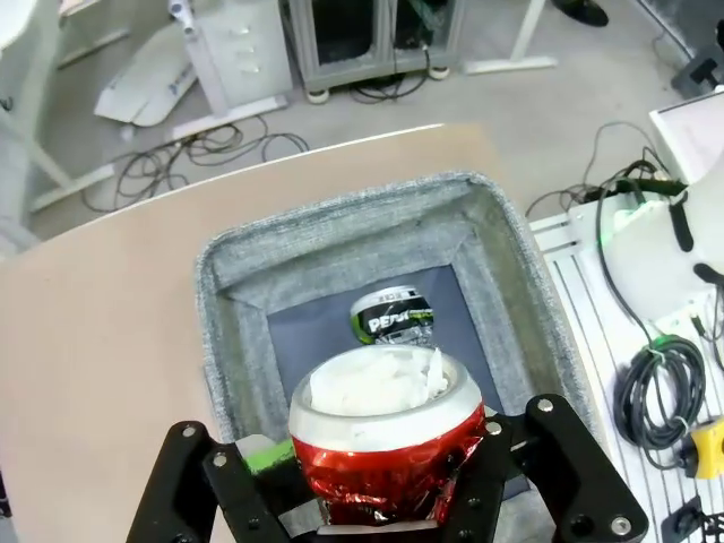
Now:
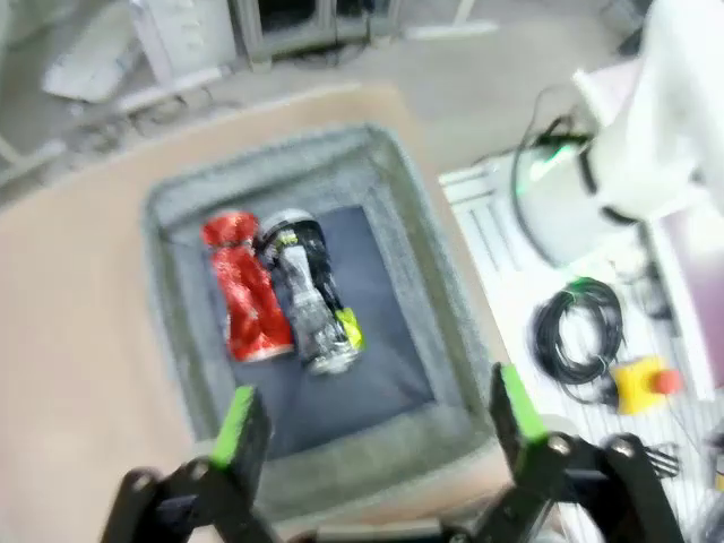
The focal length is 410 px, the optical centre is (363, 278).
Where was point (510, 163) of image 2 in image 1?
[594, 211]
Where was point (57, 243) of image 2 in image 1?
[98, 288]
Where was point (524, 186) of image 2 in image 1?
[607, 236]
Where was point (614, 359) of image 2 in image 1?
[695, 421]
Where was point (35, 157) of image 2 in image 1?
[83, 180]
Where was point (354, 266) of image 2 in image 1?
[443, 335]
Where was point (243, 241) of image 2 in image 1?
moved
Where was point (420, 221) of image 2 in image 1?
[525, 289]
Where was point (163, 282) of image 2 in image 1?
[223, 352]
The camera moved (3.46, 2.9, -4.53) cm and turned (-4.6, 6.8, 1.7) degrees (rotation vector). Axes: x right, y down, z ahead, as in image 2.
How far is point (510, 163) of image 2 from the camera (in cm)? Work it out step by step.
Match in image 1: (594, 211)
Lens distortion: too large to triangulate
Estimated depth ≈ 57.3 cm
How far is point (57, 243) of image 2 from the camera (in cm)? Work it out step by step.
Match in image 1: (98, 288)
Lens distortion: too large to triangulate
Estimated depth ≈ 35.0 cm
